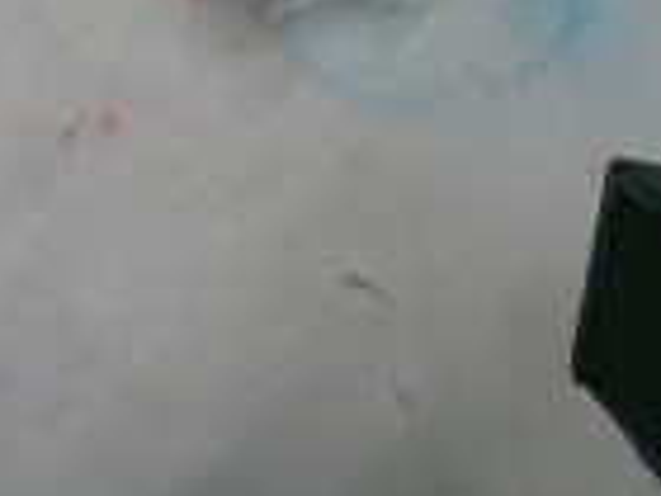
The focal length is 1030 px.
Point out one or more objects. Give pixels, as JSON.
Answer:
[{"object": "faint blue ring", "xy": [446, 25]}]

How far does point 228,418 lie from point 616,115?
6.7 cm

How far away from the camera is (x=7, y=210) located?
0.149m

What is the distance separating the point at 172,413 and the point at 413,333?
0.105ft

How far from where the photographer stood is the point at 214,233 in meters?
0.143

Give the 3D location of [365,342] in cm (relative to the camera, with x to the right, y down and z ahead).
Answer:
(0.4, 1.2, 13.2)

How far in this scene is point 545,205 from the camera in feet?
0.462

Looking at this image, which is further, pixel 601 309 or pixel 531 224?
pixel 531 224

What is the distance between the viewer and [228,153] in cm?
15.0

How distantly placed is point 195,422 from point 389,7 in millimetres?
72

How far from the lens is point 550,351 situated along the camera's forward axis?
130 millimetres

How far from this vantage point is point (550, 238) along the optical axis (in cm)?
13.8

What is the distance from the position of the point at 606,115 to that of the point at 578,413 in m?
0.044

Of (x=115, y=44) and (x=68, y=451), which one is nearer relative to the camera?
(x=68, y=451)

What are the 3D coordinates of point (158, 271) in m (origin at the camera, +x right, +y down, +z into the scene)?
(-0.024, 0.003, 0.141)

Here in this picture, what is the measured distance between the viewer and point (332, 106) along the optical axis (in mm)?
153

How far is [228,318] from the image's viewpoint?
13.6cm

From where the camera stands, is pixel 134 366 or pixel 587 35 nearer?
pixel 134 366
